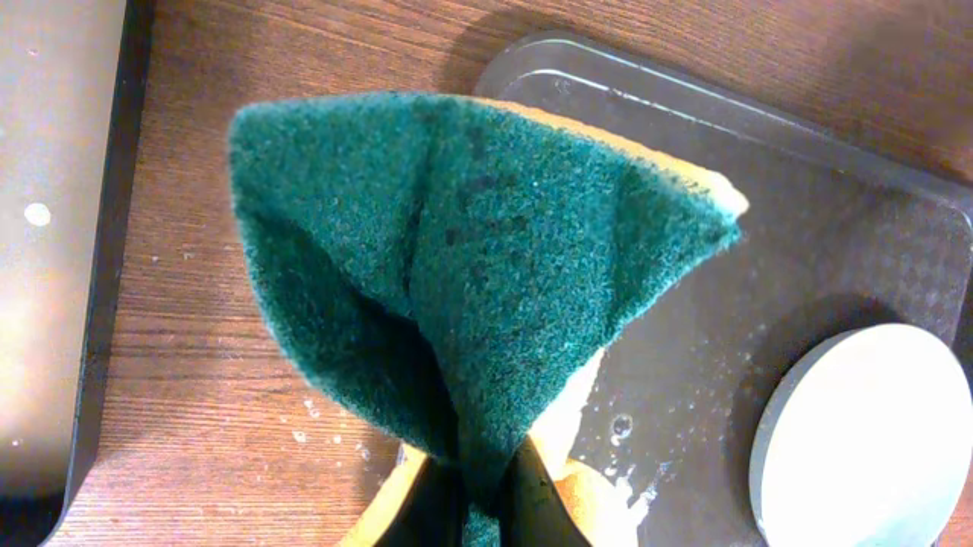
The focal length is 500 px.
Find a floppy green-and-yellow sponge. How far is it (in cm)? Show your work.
Location: (473, 259)
Endpoints: (321, 99), (593, 353)
Apparent size = √((593 - 321)² + (353 - 99)²) = 372 px
True size ≈ 5.9 cm
Depth = focal length · true size / apparent size = 500 · 5.9 / 372 = 7.9 cm
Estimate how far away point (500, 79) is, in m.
0.250
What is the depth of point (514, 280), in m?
0.076
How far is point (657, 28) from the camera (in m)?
0.275
